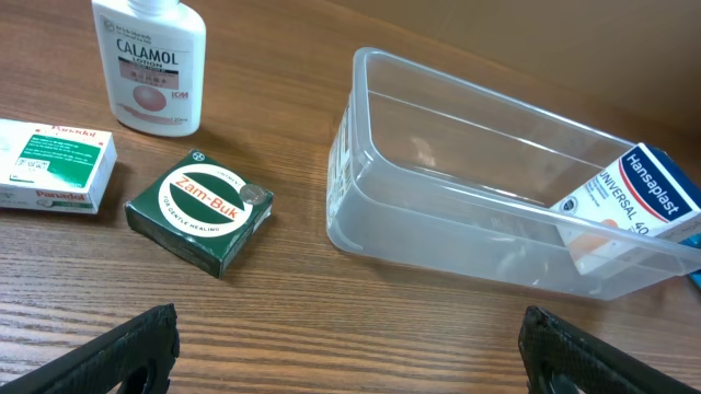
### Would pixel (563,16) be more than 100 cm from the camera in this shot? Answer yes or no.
No.

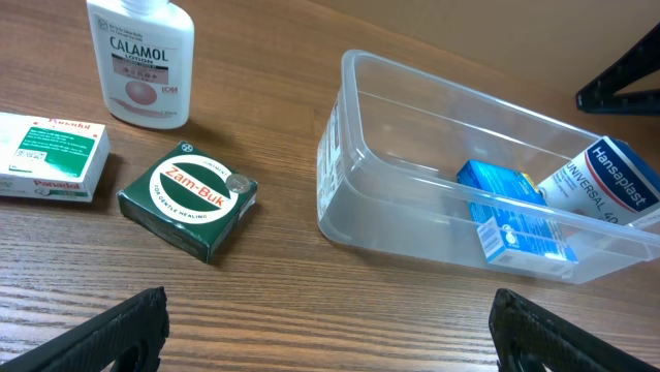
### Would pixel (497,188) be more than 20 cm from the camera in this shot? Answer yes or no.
Yes.

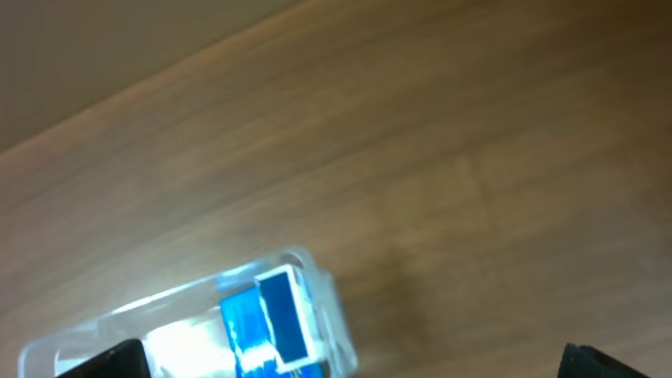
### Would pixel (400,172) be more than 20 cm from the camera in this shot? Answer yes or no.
Yes.

